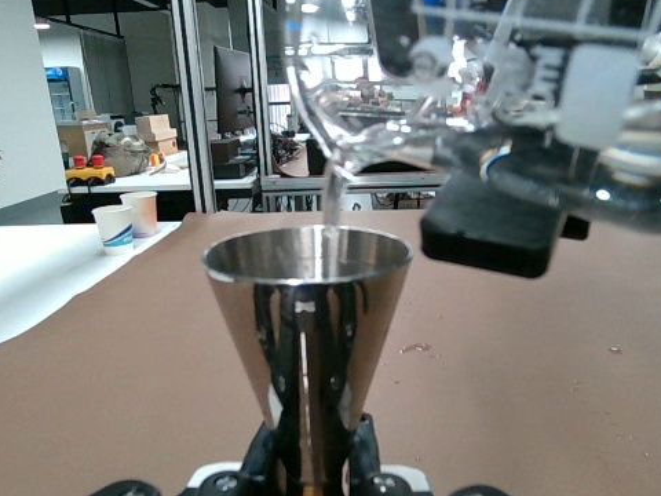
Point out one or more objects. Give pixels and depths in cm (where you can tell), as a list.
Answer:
- clear cup [484, 62]
- goblet [309, 317]: 11.1 cm

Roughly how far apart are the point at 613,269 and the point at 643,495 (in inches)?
19.64

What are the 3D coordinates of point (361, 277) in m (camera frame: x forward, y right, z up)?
(0.110, 0.006, -0.006)

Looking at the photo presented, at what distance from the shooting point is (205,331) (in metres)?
0.63

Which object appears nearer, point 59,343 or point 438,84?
point 438,84

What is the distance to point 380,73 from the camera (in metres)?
0.14

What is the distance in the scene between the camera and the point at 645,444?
0.39 metres

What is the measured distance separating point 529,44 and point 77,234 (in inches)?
47.65

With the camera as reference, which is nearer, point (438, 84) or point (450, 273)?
point (438, 84)

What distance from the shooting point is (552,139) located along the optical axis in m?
0.13

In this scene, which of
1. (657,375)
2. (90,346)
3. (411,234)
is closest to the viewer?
(657,375)

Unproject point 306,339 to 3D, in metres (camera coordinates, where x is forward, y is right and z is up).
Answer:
(0.113, -0.005, -0.019)

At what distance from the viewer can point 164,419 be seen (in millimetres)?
458

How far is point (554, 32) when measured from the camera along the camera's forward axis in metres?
0.12

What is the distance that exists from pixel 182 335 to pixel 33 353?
0.16m

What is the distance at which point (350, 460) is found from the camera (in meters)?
0.13

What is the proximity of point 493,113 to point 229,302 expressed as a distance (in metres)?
0.08

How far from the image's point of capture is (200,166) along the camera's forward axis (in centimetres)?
119.9
